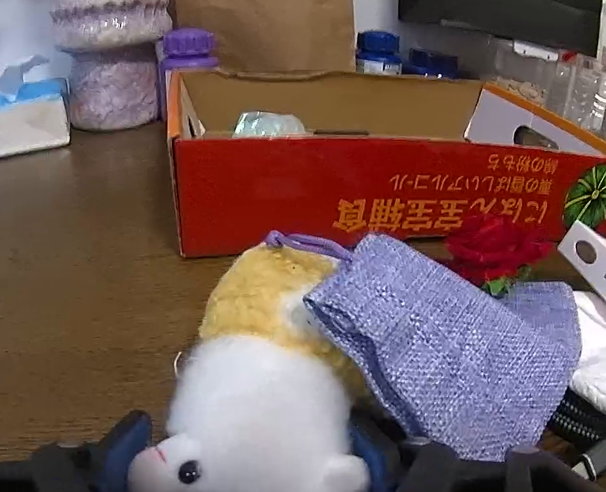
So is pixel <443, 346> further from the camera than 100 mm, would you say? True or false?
true
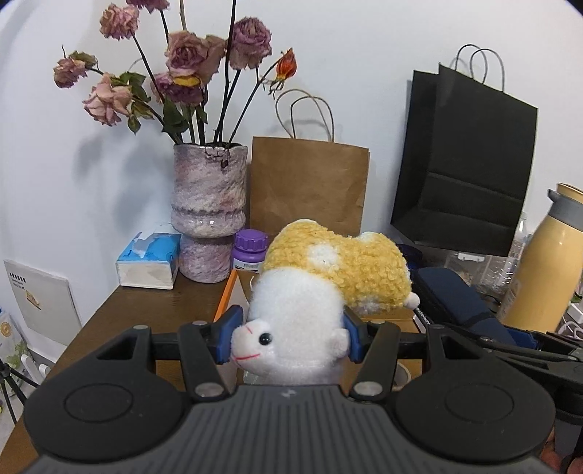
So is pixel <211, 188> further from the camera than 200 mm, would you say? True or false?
true
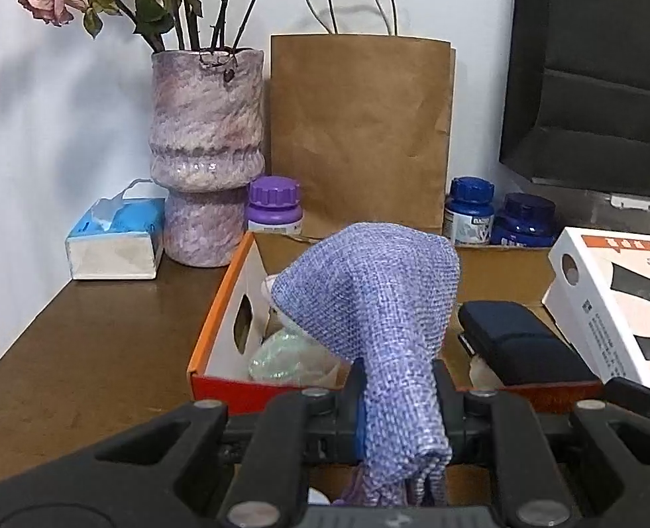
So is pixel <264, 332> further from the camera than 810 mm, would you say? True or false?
false
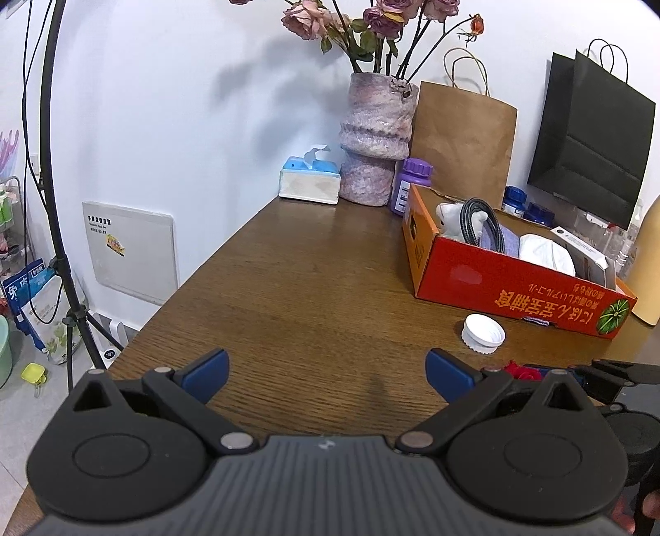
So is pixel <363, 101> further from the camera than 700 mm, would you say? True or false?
false
